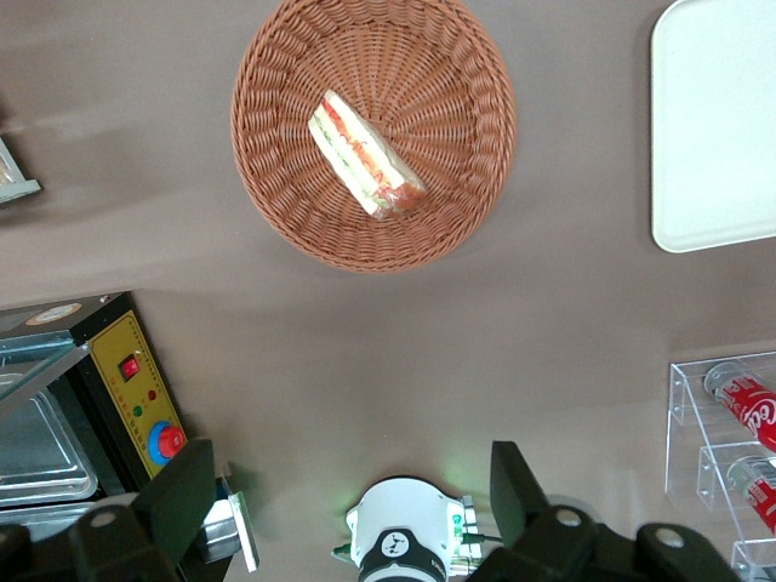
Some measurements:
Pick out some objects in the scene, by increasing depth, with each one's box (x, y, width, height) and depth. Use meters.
wrapped sandwich: [308, 90, 119, 129], 0.434 m
white tray: [652, 0, 124, 252], 0.482 m
brown wicker basket: [232, 0, 285, 272], 0.494 m
red soda bottle: [703, 360, 73, 91], 0.573 m
clear plastic container: [0, 389, 97, 120], 0.588 m
clear plastic container: [666, 353, 110, 229], 0.640 m

